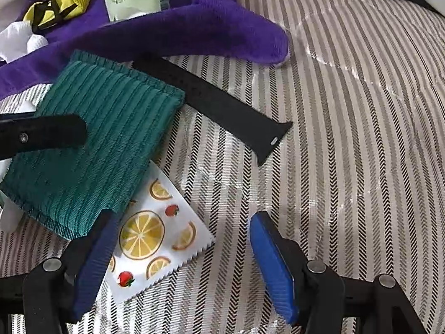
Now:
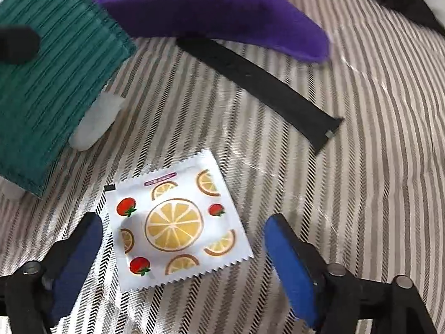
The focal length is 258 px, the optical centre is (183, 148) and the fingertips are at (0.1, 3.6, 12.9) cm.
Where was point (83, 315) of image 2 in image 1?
[82, 328]
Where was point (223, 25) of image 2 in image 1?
[179, 42]
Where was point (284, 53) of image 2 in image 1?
[244, 58]
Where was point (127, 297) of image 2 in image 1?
[116, 309]
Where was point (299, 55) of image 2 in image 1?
[258, 59]
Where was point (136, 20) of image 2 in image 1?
[101, 50]
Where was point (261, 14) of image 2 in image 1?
[214, 25]
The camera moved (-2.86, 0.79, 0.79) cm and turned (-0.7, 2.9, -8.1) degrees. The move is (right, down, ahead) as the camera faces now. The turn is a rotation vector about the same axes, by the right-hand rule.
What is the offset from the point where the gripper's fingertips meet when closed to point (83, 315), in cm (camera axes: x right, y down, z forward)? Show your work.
Same point in image 1: (82, 328)
Lens distortion: too large to triangulate
Estimated depth ~ 11.2 cm
Right of the camera ~ -5.5 cm
Down from the camera ~ 9.2 cm
From the fingertips = (right, down, depth) - fingertips = (-5.5, 9.2, 11.2) - (0.1, 3.6, 12.9) = (-5.6, 5.6, -1.7) cm
Is that point where the fingertips would close? no
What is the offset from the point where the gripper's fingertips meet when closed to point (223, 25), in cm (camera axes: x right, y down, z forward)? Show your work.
Same point in image 1: (179, 42)
Lens distortion: noticeable, but triangulation still works here
Corrected for the turn = (179, 42) rotated by (0.7, -2.9, 8.1) degrees = (181, 38)
Disparity in x = 181 - 223 = -42 px
Pixels from centre = 181 - 183 = -2 px
Depth = (focal length * move right - pixels from centre * move ahead) / disparity = (258 * (-2.86) - (-2) * 0.79) / (-42) = (-737.88 - (-1.58)) / (-42) = -736.3 / (-42) = 17.5 cm
Right of the camera ~ 3.0 cm
Down from the camera ~ -9.1 cm
From the fingertips = (right, down, depth) - fingertips = (3.0, -9.1, 17.5) - (0.1, 3.6, 12.9) = (2.9, -12.7, 4.6) cm
Is that point where the fingertips would close? no
